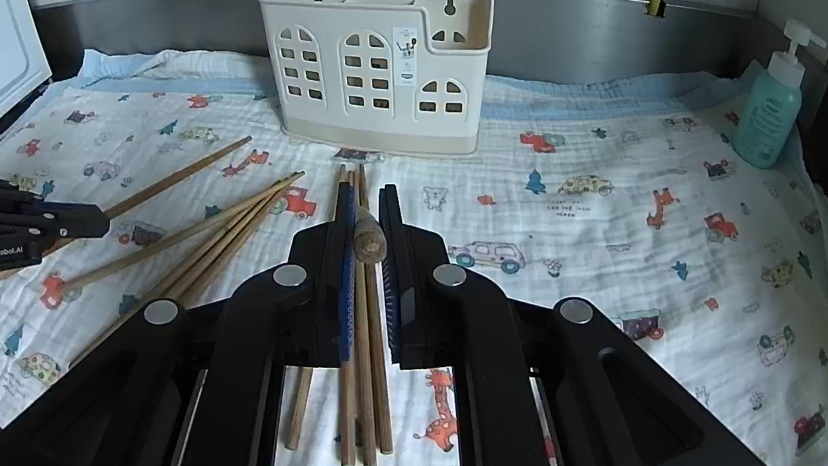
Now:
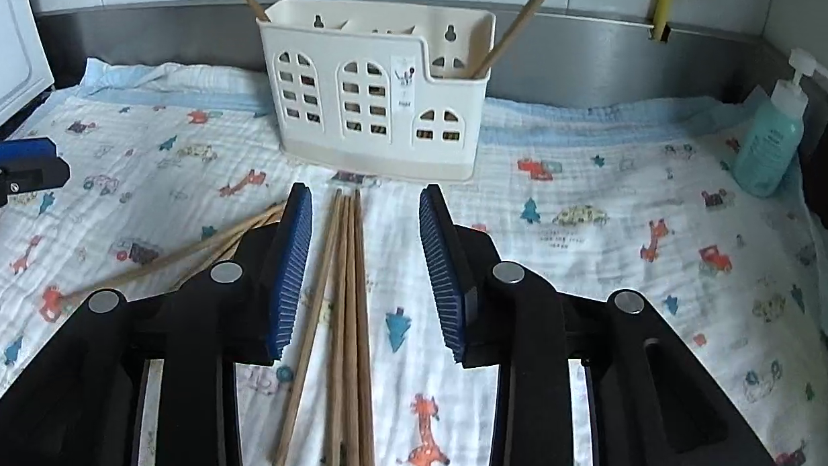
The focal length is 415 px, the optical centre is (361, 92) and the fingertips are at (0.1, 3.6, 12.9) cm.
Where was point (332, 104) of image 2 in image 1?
[334, 79]
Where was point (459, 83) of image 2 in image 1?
[461, 53]
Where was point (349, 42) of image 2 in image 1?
[351, 14]
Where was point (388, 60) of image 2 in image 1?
[390, 32]
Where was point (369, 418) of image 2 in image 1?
[383, 394]
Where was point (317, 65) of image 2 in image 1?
[319, 39]
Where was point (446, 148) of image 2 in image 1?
[449, 120]
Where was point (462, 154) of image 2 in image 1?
[465, 126]
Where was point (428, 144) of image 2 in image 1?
[430, 117]
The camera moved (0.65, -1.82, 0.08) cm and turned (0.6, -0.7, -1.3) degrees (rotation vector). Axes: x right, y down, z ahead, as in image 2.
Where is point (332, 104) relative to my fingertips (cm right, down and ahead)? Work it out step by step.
Same point in image 1: (334, 79)
Lens distortion: small
Without the rotation = (334, 79) rotated by (-0.6, 0.7, 1.3) degrees = (339, 83)
Parallax in y = 83 - 104 = -21 px
Pixels from centre = 83 - 92 = -9 px
Depth = (focal length · move down - pixels from centre · move ahead) / parallax = (415 · (-1.82) - (-9) · 0.08) / (-21) = (-755.3 - (-0.72)) / (-21) = -754.58 / (-21) = 35.9 cm
Right of the camera = (x - centre x) · depth / focal length = (332 - 361) · 35.9 / 415 = -2.5 cm
Down from the camera = (y - centre y) · depth / focal length = (104 - 92) · 35.9 / 415 = 1.0 cm
Offset = (right, down, depth) - fingertips = (-2.5, 1.0, 35.9) - (0.1, 3.6, 12.9) = (-2.6, -2.6, 23.0) cm
Would closing now pinch that exact spot? no
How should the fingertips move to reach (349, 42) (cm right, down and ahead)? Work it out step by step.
Same point in image 1: (351, 14)
Lens distortion: small
Without the rotation = (351, 14) rotated by (-0.6, 0.7, 1.3) degrees = (358, 18)
Parallax in y = 18 - 42 = -24 px
Pixels from centre = 18 - 92 = -74 px
Depth = (focal length · move down - pixels from centre · move ahead) / parallax = (415 · (-1.82) - (-74) · 0.08) / (-24) = (-755.3 - (-5.92)) / (-24) = -749.38 / (-24) = 31.2 cm
Right of the camera = (x - centre x) · depth / focal length = (349 - 361) · 31.2 / 415 = -0.9 cm
Down from the camera = (y - centre y) · depth / focal length = (42 - 92) · 31.2 / 415 = -3.8 cm
Offset = (right, down, depth) - fingertips = (-0.9, -3.8, 31.2) - (0.1, 3.6, 12.9) = (-1.0, -7.4, 18.3) cm
Would closing now pinch that exact spot? no
